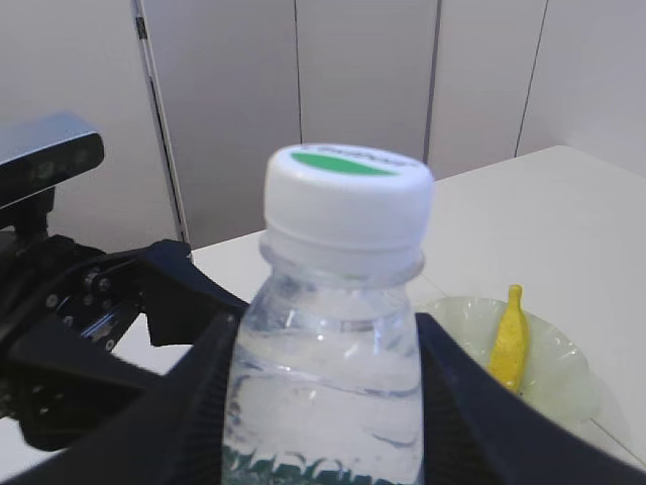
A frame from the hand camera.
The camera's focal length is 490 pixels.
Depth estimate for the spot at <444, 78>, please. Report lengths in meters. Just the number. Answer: 1.47
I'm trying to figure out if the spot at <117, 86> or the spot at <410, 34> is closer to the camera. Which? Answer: spot at <117, 86>
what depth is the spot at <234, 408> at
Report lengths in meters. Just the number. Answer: 0.09
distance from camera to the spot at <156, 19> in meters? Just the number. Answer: 1.37
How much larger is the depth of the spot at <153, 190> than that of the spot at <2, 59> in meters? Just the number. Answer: 0.33
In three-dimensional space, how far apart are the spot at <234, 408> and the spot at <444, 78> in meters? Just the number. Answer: 1.50
